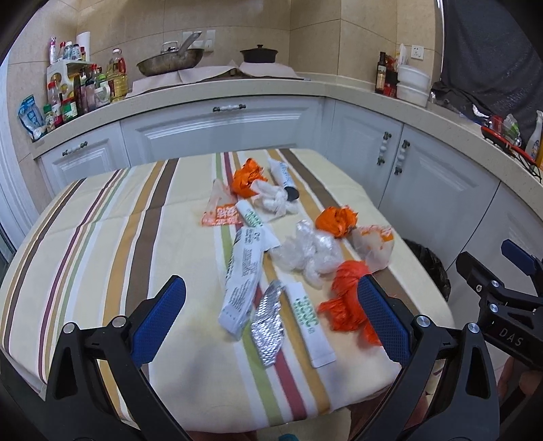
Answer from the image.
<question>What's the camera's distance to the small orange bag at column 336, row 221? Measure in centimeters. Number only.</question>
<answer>25.9</answer>
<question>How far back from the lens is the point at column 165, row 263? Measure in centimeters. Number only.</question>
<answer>22.7</answer>
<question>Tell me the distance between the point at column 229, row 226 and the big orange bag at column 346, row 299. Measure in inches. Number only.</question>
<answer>7.1</answer>
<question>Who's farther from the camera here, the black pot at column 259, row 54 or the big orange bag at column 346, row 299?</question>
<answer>black pot</answer>
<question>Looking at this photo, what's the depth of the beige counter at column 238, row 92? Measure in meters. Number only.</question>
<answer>0.612</answer>
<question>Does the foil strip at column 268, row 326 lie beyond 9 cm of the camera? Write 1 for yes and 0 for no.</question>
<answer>1</answer>
